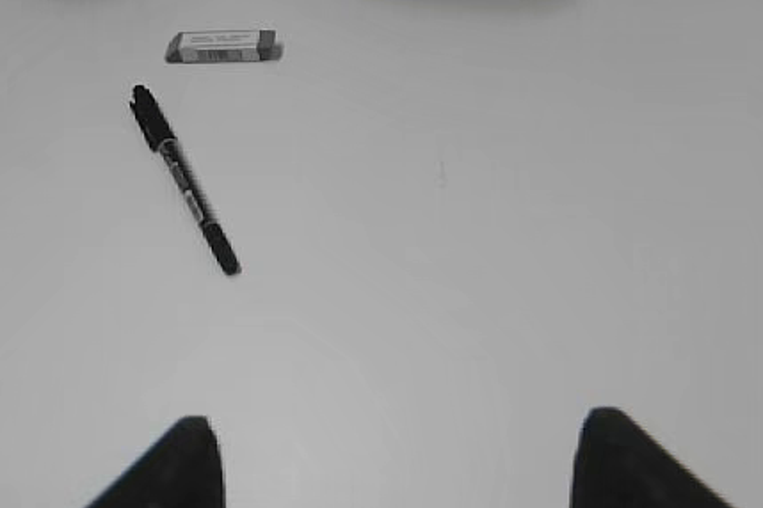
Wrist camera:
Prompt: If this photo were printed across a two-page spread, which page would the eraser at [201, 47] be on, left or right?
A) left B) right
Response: A

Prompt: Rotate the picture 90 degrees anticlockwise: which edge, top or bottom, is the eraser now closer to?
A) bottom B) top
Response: A

